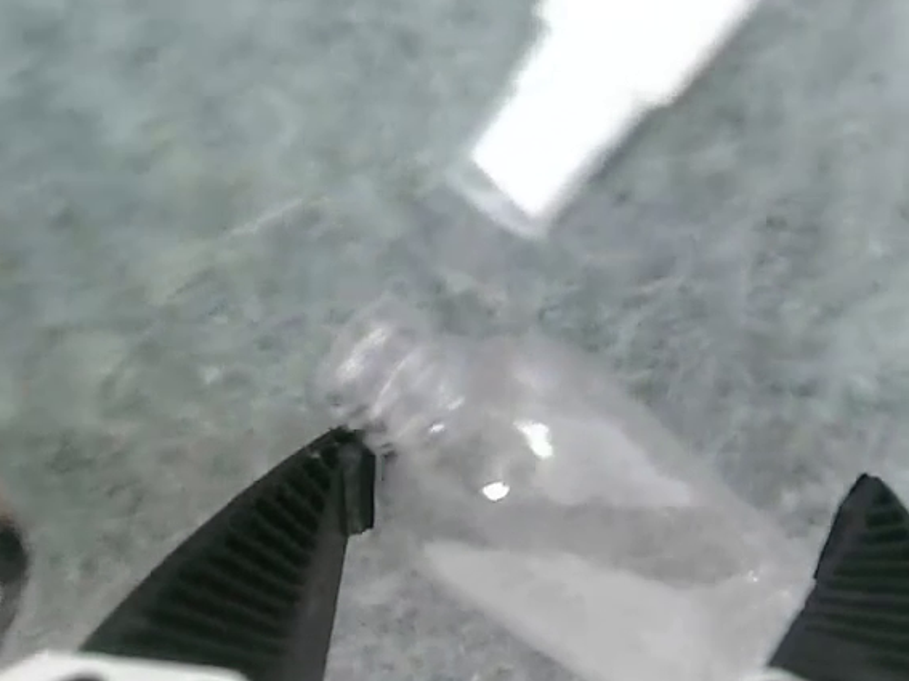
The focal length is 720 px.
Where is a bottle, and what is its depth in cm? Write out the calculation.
Position in the image: (541, 494)
Endpoints: (462, 600), (637, 402)
Size in pixels = √((637 - 462)² + (600 - 402)²) = 264 px
Actual size ≈ 5.3 cm
Distance from the camera = focal length · actual size / size in pixels = 720 · 5.3 / 264 = 14.5 cm
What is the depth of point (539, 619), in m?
0.147
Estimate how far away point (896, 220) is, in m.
0.131
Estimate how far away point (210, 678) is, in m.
0.075
